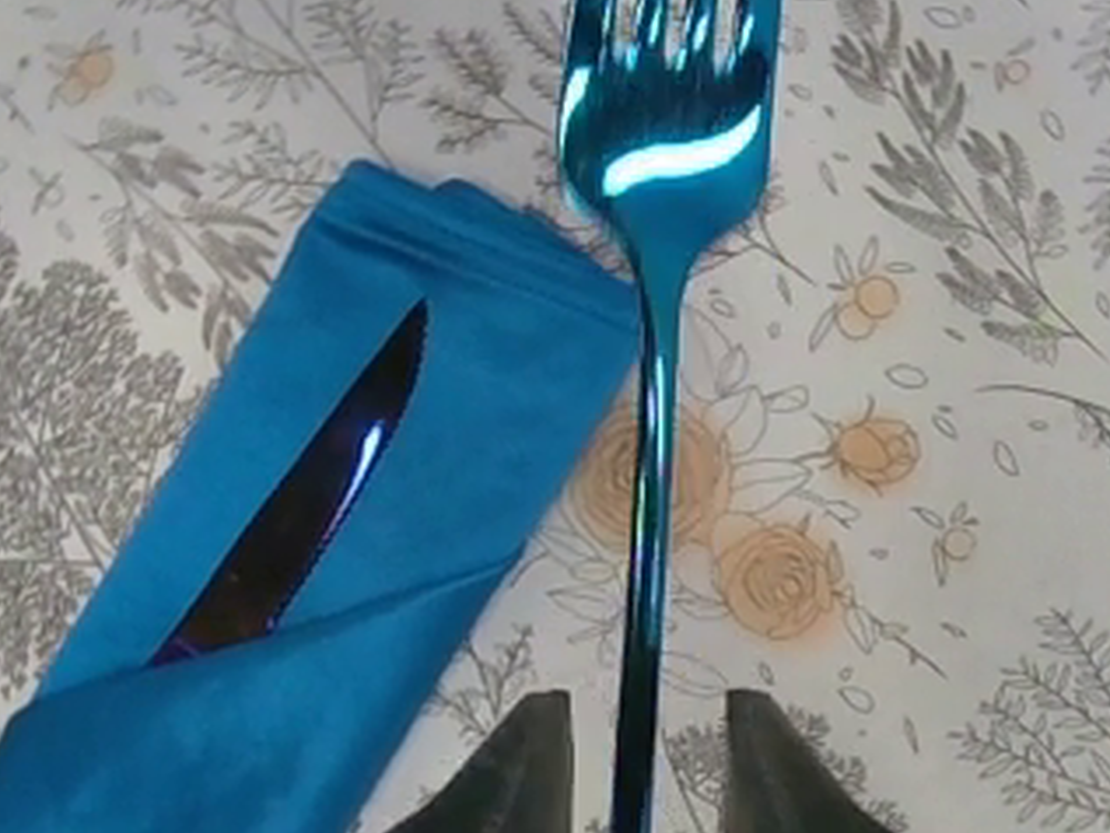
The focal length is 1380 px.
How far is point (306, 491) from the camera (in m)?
0.340
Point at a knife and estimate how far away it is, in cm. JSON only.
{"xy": [281, 547], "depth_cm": 33.8}
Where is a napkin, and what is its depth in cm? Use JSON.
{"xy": [155, 803], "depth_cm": 32.1}
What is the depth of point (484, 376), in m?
0.334
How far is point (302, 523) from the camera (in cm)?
33.9
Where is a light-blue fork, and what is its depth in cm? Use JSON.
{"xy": [670, 96], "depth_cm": 14.7}
